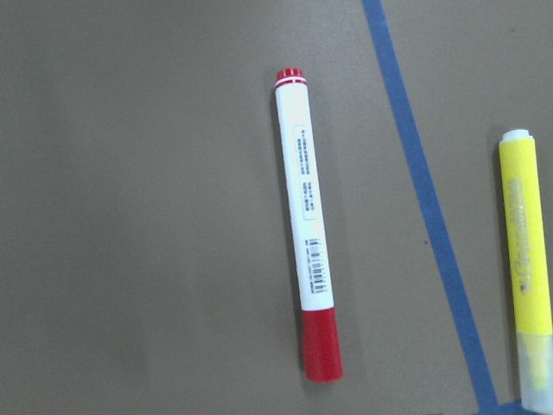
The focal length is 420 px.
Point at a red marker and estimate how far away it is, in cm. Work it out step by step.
Position in the image: (321, 346)
Opposite edges: (286, 68), (325, 381)
Size in pixels = sqrt((325 - 286)**2 + (381 - 68)**2) = 315 px
Real size ~ 15.6 cm
Depth = focal length * real size / size in pixels = 420 * 15.6 / 315 = 20.8 cm
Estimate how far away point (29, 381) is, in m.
0.196
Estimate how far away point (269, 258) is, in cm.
20.9
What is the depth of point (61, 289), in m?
0.201
